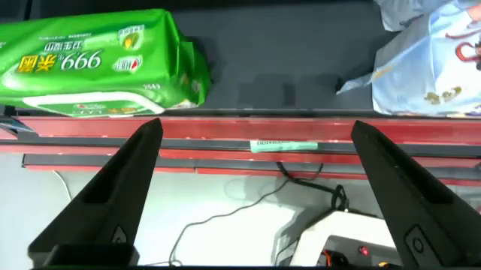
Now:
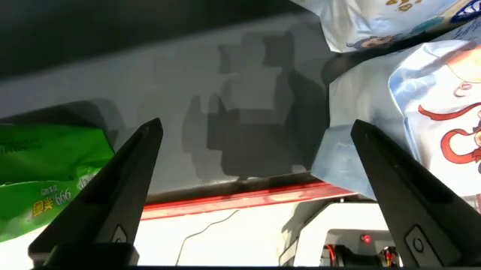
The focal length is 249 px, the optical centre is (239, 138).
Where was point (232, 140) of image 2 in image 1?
[300, 80]
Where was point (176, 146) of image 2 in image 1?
[257, 78]
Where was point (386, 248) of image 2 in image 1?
[381, 264]
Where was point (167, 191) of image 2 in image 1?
[245, 108]
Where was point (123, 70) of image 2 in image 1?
[226, 20]
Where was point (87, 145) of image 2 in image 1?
[198, 61]
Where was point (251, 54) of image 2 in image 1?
[324, 24]
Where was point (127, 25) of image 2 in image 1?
out of view
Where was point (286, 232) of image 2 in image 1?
[285, 236]
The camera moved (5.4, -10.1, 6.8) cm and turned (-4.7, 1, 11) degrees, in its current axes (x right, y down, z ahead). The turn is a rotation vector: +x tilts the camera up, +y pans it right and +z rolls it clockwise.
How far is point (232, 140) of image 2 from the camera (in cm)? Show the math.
Same point in image 1: (300, 80)
Lens distortion: small
Corrected for the turn = (300, 80) rotated by (4.7, -1, -11) degrees = (282, 48)
Disparity in y = 48 - 140 = -92 px
Pixels from centre = 48 - 138 = -90 px
Depth = (focal length * move down - pixels from centre * move ahead) / disparity = (249 * (-10.1) - (-90) * 6.8) / (-92) = (-2514.9 - (-612)) / (-92) = -1902.9 / (-92) = 20.7 cm
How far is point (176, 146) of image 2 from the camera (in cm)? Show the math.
Same point in image 1: (257, 78)
Lens distortion: small
Corrected for the turn = (257, 78) rotated by (4.7, -1, -11) degrees = (239, 54)
Disparity in y = 54 - 146 = -92 px
Pixels from centre = 54 - 138 = -84 px
Depth = (focal length * move down - pixels from centre * move ahead) / disparity = (249 * (-10.1) - (-84) * 6.8) / (-92) = (-2514.9 - (-571.2)) / (-92) = -1943.7 / (-92) = 21.1 cm
